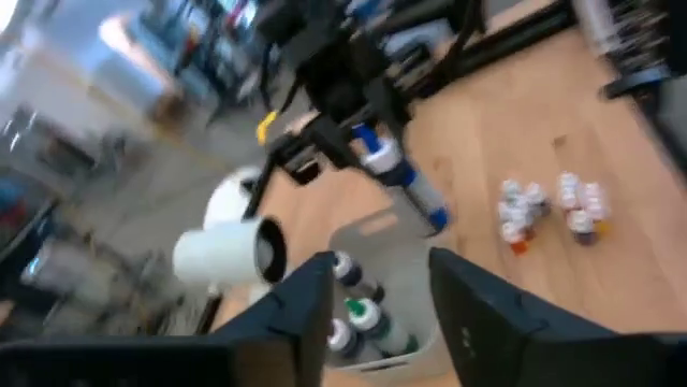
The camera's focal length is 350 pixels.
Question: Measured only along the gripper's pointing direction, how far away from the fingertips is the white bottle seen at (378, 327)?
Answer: 19.5 cm.

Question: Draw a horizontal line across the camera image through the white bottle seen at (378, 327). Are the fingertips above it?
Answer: Yes.

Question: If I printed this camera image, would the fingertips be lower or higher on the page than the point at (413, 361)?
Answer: Higher.

